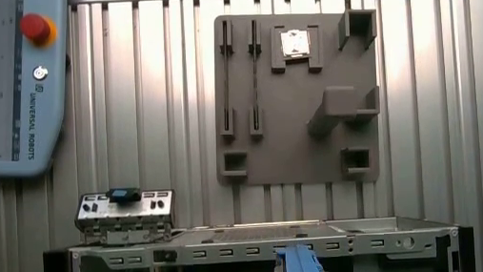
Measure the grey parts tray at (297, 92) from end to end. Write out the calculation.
Real size ≈ 21.4 cm
Opposite edges: (295, 15), (298, 182)
Size in the image = sqrt((298 - 295)^2 + (182 - 15)^2) = 167 px
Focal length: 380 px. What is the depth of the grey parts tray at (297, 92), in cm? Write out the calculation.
Distance from the camera = focal length * real size / size in the image = 380 * 21.4 / 167 = 48.7 cm
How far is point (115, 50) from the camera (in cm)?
48.9
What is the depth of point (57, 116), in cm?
45.0
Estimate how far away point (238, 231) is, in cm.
41.3
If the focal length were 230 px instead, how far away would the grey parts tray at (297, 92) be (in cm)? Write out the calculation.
Distance from the camera = focal length * real size / size in the image = 230 * 21.4 / 167 = 29.5 cm
